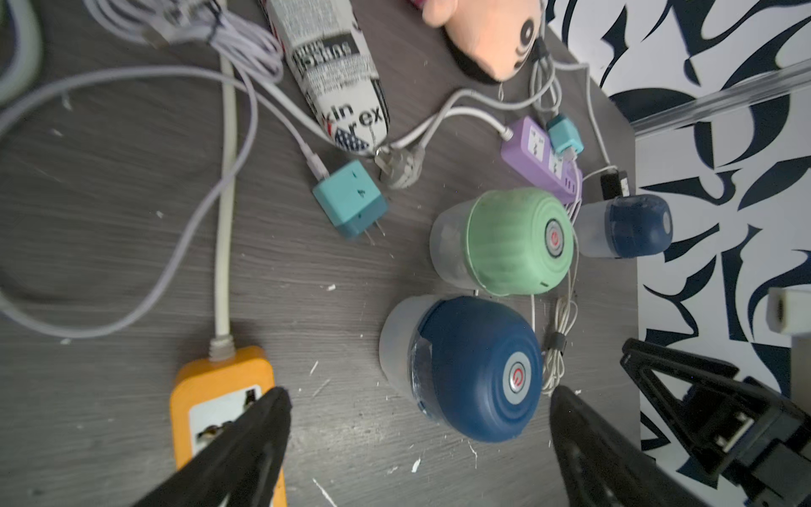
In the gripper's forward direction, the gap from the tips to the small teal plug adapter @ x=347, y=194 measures 14.4 cm.
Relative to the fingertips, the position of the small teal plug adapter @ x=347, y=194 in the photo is higher.
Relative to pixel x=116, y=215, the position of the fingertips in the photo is lower.
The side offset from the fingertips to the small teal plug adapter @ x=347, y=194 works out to 4.9 cm to the left.
